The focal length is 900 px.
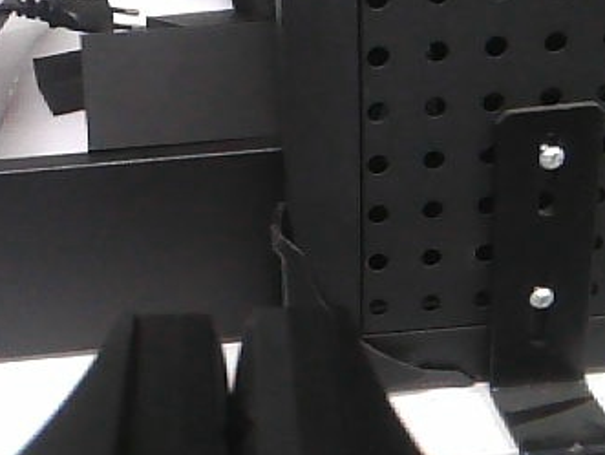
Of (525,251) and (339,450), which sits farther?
(525,251)

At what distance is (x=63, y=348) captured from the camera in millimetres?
313

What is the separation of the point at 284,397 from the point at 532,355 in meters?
0.213

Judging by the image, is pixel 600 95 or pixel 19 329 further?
pixel 19 329

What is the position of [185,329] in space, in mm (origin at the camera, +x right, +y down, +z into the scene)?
(-14, 12, 106)

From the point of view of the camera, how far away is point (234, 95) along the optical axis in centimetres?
29.5

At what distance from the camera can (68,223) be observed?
0.289m

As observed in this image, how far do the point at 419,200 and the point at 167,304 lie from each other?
98mm

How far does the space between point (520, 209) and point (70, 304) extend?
0.149 meters

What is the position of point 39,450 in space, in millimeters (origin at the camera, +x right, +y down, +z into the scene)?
(-23, 20, 80)

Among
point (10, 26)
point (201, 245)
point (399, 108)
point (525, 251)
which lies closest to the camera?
point (399, 108)

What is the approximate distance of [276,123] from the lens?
11.62 inches

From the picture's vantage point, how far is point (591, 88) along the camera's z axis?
0.253 m

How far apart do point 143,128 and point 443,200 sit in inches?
3.88

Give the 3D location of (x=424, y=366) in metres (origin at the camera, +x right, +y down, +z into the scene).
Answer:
(0.038, 0.043, 0.292)

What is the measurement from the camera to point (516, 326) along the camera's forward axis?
0.283 meters

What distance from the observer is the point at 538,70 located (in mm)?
248

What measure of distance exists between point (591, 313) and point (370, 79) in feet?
0.349

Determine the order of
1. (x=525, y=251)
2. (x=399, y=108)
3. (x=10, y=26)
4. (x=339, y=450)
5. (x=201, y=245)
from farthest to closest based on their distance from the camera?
1. (x=10, y=26)
2. (x=201, y=245)
3. (x=525, y=251)
4. (x=399, y=108)
5. (x=339, y=450)

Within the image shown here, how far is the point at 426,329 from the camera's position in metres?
0.286

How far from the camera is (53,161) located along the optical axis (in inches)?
11.17

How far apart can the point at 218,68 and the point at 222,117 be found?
0.017m
